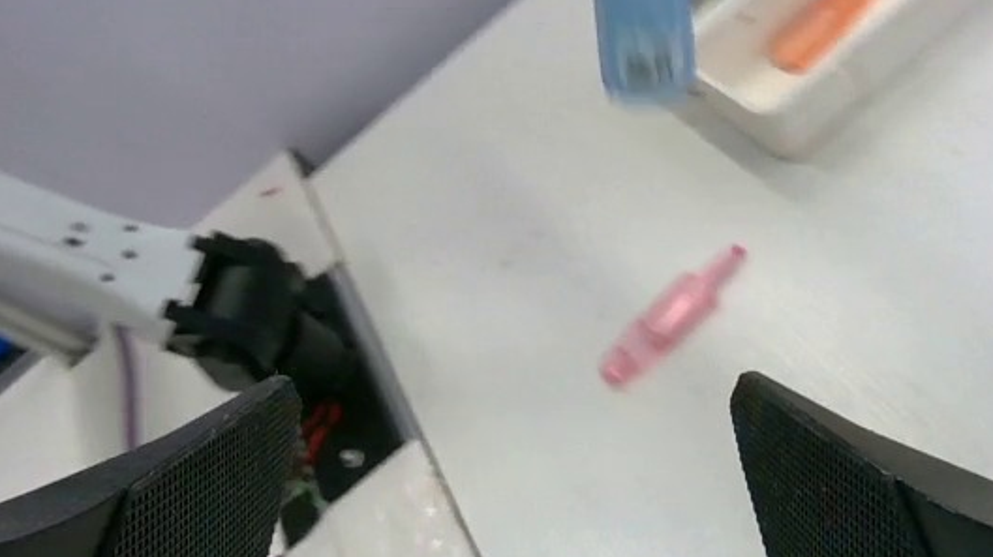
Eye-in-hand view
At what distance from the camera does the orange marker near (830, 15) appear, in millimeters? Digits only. 497
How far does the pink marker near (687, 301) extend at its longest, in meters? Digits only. 0.117
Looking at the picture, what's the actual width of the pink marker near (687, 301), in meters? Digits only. 0.028
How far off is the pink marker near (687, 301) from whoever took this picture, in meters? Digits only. 0.448
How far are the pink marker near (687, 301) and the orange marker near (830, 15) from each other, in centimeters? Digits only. 22.6
